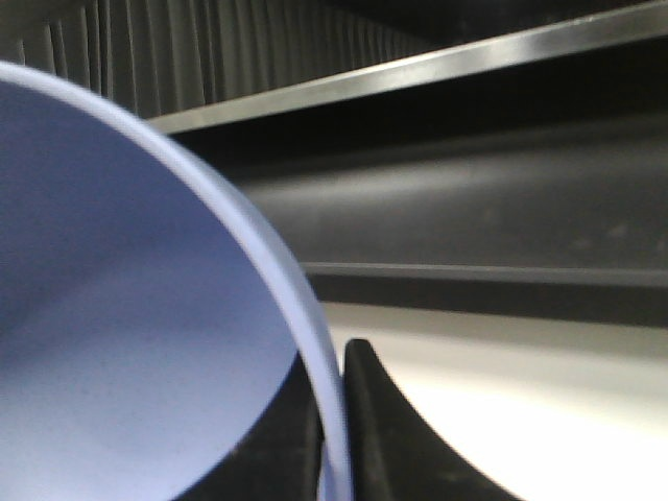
does the spot at pixel (113, 260) exceed 8 in in distance from the camera
Reply YES or NO. NO
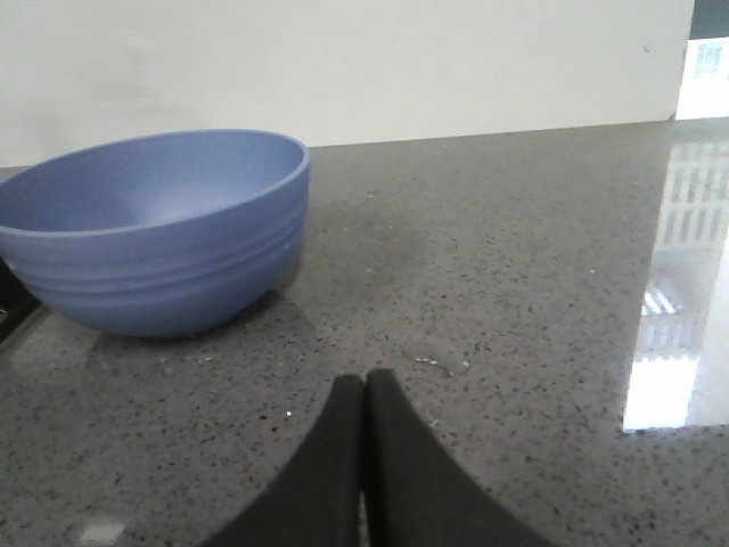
does the spot at pixel (163, 68) exceed 9.2 in in distance from the camera
Reply YES or NO. YES
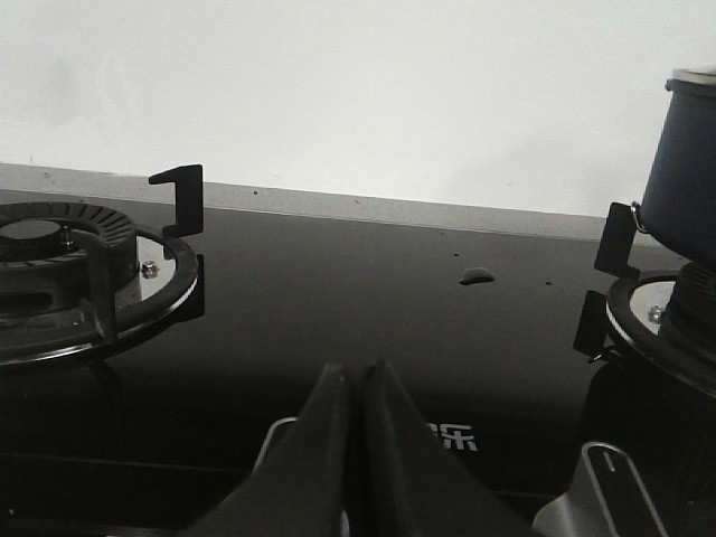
does the spot at pixel (677, 368) exceed 20 in in distance from the camera
Reply YES or NO. NO
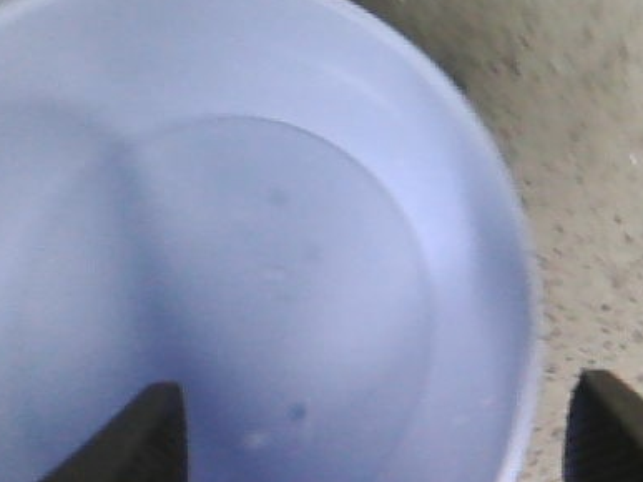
does the spot at pixel (377, 78) exceed 8.6 in in distance from the camera
Reply YES or NO. NO
